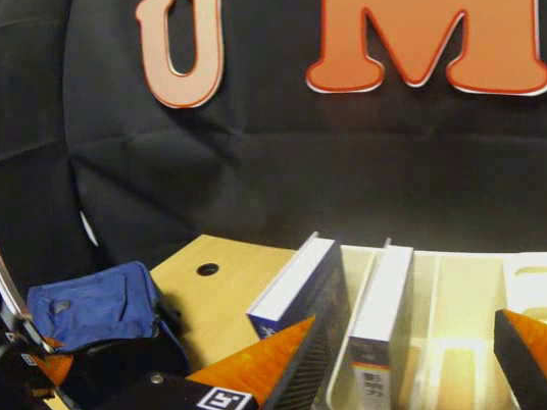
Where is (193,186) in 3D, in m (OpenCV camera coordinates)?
(-0.189, -0.044, 0.751)

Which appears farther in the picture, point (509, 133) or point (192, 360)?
point (192, 360)

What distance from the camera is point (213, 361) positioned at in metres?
0.480

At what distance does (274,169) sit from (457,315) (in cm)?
43.3

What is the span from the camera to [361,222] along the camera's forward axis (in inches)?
23.80

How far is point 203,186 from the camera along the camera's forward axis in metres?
0.751

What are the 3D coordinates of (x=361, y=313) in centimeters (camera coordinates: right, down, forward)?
(6.2, 9.7, 23.7)

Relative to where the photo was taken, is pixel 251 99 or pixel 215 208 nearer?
pixel 251 99

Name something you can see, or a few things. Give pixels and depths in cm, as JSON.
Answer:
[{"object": "desk", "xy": [225, 310], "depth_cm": 60.7}]

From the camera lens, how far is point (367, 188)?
55.4 cm

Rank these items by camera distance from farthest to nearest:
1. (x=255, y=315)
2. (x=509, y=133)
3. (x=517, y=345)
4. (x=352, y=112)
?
(x=352, y=112), (x=509, y=133), (x=255, y=315), (x=517, y=345)

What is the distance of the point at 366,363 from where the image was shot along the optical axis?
0.740ft

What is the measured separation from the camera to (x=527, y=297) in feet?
0.827

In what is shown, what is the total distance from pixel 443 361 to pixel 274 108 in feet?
1.716

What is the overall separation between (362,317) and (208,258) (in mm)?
619

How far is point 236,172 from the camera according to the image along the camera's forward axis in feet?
2.301

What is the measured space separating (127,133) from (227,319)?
1.652 ft

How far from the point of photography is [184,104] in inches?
25.15
